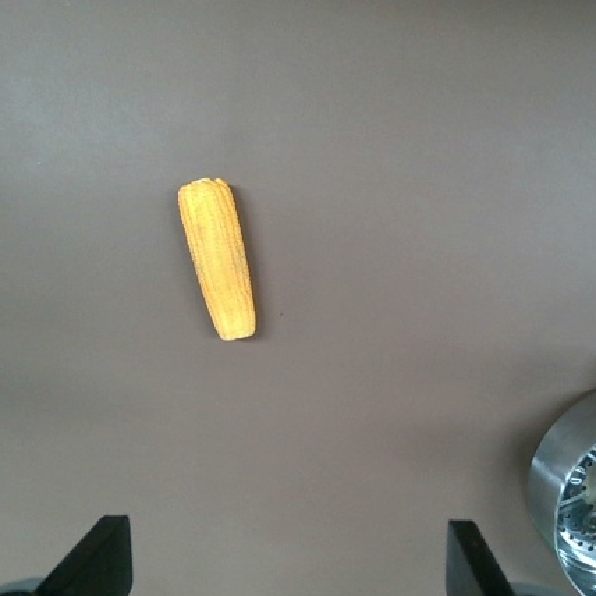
Taken left-right from the claw, the yellow corn cob near (206, 205) is located ninety-eight millimetres to the left.
In the wrist camera image, pointing straight at the yellow corn cob near (206, 205) requires the gripper to move up.
